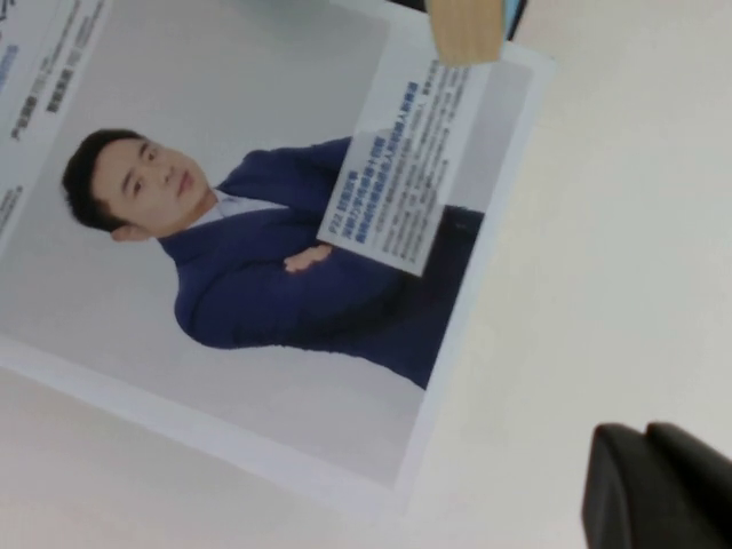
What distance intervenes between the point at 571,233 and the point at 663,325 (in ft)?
0.214

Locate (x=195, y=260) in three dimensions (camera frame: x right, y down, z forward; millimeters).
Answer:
(-76, -13, 314)

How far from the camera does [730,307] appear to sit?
356 mm

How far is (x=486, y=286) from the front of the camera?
0.357 metres

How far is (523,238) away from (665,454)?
0.267 meters

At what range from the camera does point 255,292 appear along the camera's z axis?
31.1 cm

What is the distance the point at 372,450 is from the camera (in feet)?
0.979

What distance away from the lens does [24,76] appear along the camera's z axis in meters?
0.325

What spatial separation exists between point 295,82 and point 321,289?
9.9cm

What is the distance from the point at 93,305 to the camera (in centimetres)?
31.0

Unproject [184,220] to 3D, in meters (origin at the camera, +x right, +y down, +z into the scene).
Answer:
(-0.082, -0.032, 0.317)

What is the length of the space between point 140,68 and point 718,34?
0.303m

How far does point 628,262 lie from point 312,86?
7.20 inches

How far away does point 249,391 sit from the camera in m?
0.303

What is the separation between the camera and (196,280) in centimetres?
31.2

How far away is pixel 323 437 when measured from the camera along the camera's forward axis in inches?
11.79

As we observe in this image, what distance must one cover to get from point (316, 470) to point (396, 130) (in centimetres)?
15.7

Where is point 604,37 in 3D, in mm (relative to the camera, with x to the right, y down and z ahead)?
(130, -137, 378)
